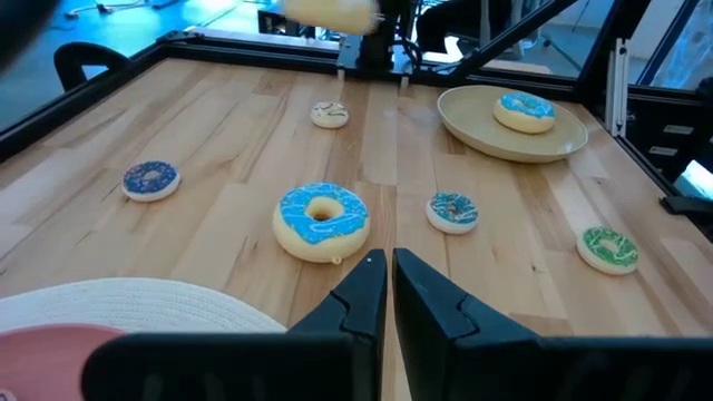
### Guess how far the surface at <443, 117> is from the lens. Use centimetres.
approximately 48 cm

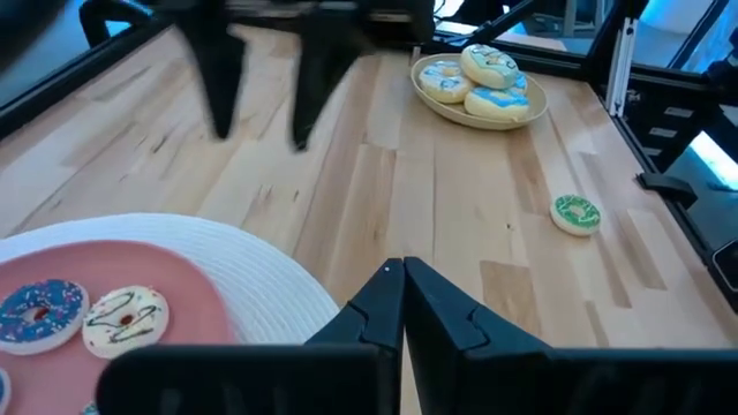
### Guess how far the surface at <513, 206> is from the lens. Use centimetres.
approximately 40 cm

